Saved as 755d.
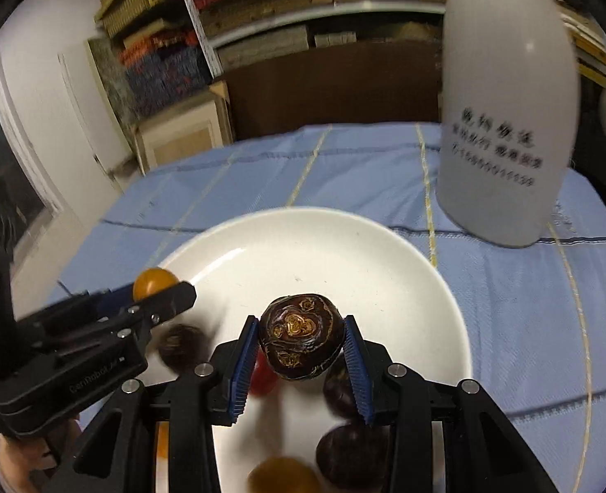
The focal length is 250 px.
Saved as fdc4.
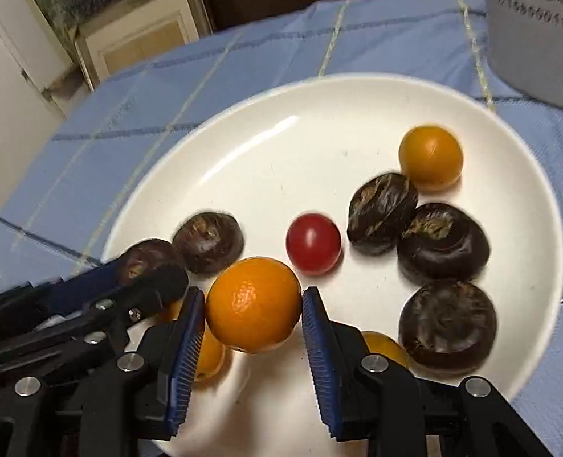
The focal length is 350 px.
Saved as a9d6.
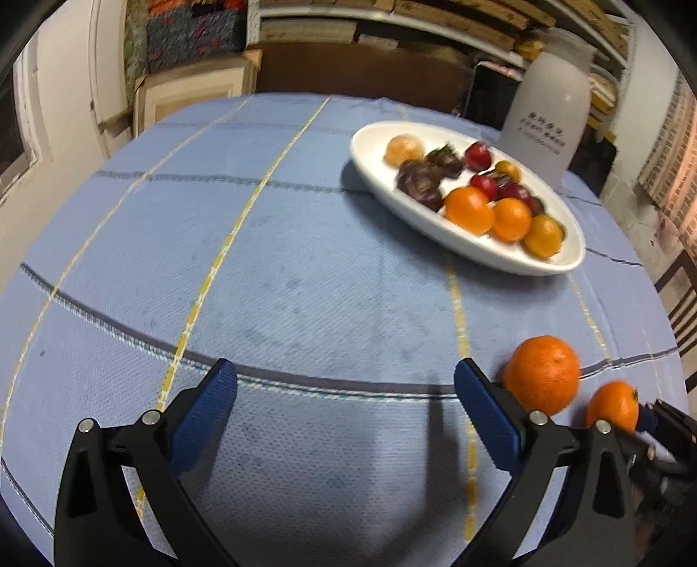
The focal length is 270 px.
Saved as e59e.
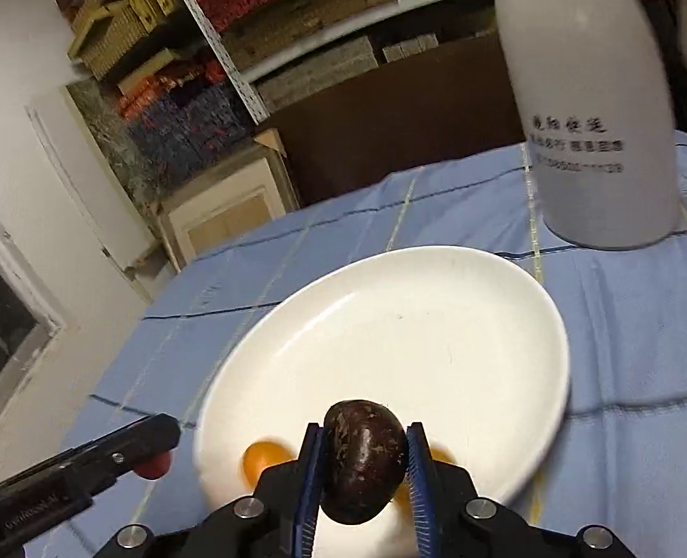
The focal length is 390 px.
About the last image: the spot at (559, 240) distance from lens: 310 mm
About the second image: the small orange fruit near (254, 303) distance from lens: 115 mm
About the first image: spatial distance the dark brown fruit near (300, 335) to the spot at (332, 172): 259 mm
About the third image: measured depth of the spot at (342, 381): 126 mm
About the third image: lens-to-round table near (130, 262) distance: 153 mm
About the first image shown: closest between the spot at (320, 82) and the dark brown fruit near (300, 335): the dark brown fruit near (300, 335)
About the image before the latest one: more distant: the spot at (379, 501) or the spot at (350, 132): the spot at (350, 132)
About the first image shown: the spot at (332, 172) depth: 319 mm
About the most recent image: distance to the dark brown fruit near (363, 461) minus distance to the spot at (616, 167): -117 mm
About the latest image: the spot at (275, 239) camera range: 603 mm
